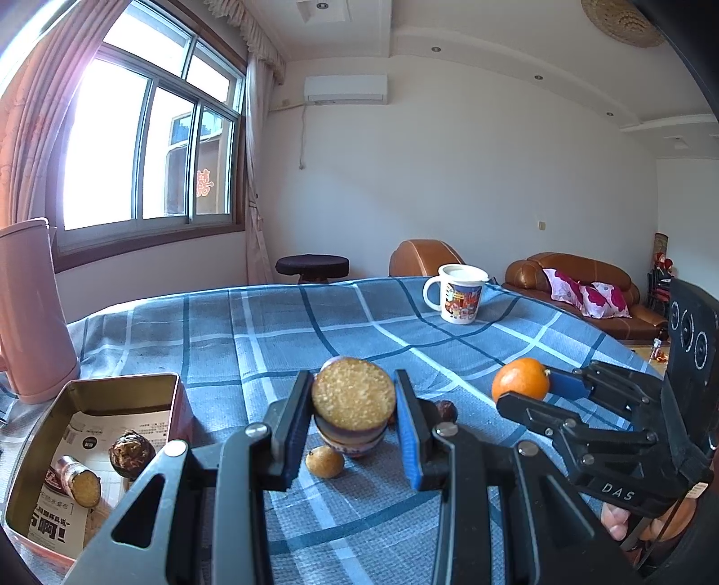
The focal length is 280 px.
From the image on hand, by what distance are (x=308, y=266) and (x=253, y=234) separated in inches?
26.59

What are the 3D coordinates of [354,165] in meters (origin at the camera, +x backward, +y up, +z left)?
(-2.307, 1.315, -0.025)

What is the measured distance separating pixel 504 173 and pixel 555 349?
258.0 centimetres

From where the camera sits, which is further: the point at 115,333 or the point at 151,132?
the point at 151,132

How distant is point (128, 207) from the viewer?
3.307ft

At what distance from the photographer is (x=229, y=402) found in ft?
0.842

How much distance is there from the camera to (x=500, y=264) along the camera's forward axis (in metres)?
2.467

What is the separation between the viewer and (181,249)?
56.08 inches

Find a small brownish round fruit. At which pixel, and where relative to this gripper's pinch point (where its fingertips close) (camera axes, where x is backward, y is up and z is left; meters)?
(324, 461), offset (-0.044, -0.075, 0.019)

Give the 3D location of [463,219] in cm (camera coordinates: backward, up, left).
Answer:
(-237.3, 84.0, -106.5)

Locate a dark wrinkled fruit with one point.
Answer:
(130,452)

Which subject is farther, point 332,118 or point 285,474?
point 332,118

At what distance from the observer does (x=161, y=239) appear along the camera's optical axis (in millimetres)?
1226

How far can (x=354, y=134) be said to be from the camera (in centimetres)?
220.7

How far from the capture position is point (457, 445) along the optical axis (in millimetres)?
69

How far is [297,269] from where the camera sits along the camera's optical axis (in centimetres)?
206.6

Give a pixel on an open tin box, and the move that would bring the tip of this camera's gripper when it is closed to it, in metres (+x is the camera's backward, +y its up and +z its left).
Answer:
[134, 383], offset (-0.069, -0.038, 0.212)

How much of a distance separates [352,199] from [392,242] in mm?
556

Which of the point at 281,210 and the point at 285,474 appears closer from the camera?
the point at 285,474

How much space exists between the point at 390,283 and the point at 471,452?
0.498 m
